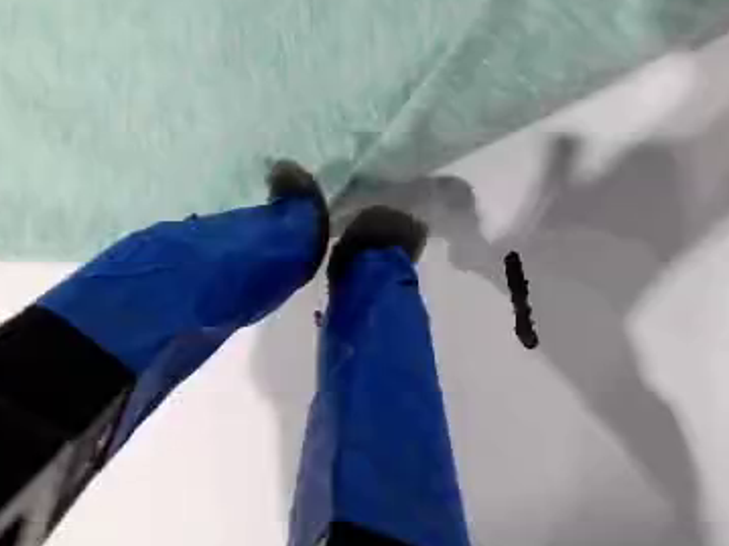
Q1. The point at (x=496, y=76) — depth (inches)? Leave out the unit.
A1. 5.2

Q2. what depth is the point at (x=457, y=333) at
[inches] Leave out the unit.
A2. 5.7

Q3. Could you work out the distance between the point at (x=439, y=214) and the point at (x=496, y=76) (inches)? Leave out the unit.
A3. 0.8

